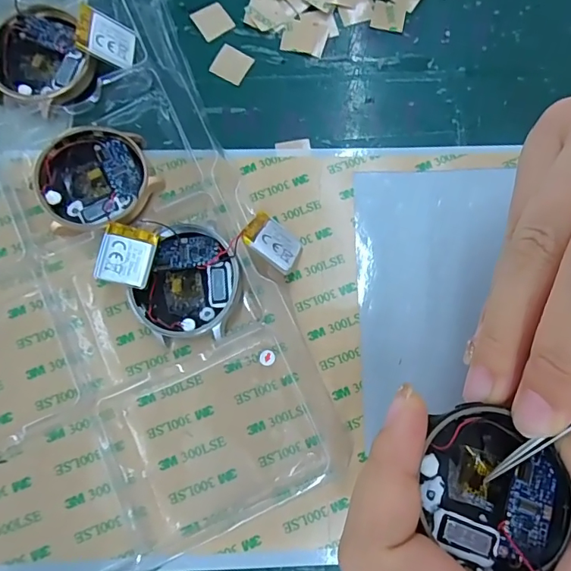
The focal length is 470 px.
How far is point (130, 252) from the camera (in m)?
0.179
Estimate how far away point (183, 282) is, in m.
0.180
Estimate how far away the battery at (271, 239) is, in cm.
18.8
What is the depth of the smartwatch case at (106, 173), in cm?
19.5
